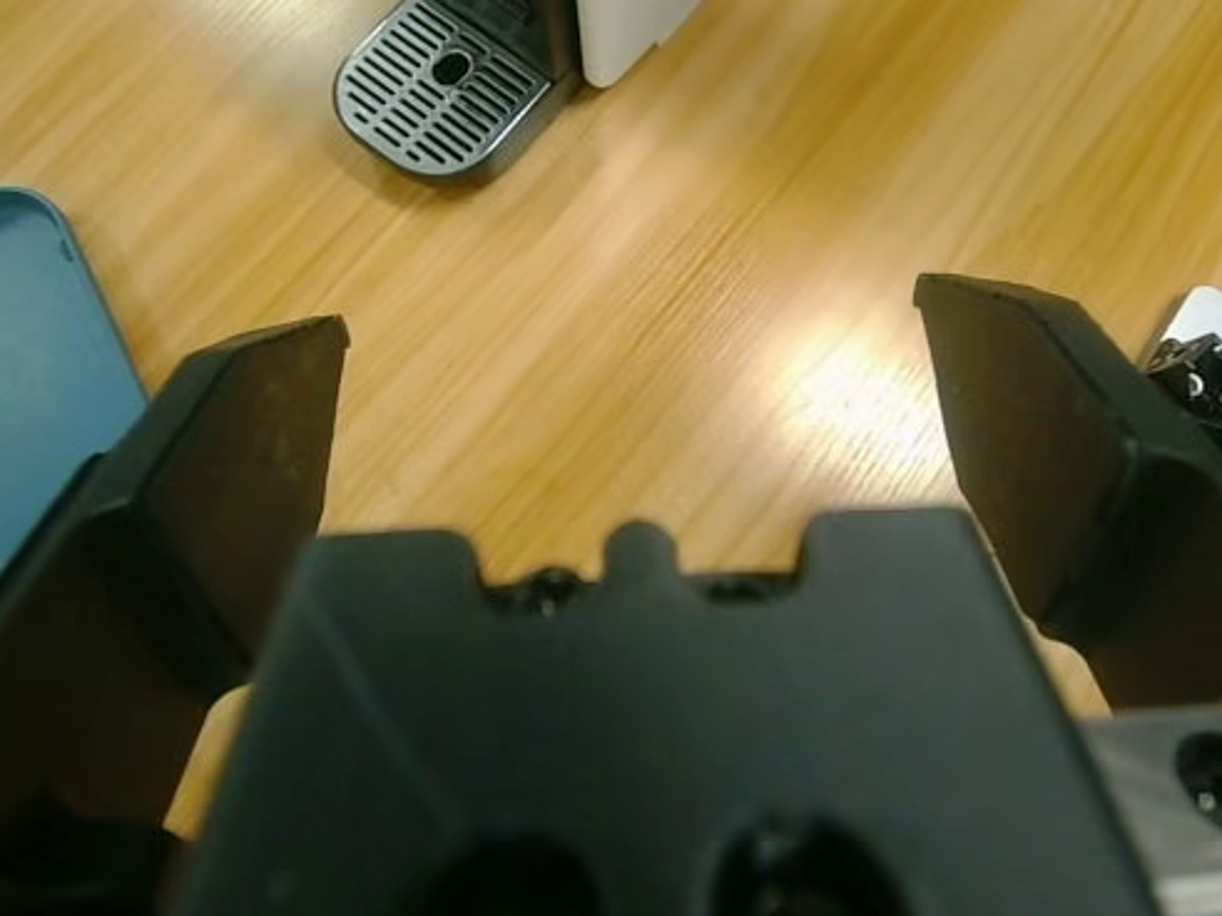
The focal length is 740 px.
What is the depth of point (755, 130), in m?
0.358
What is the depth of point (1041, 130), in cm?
35.8
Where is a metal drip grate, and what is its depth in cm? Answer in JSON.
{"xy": [429, 93], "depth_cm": 33.4}
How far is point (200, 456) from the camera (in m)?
0.081
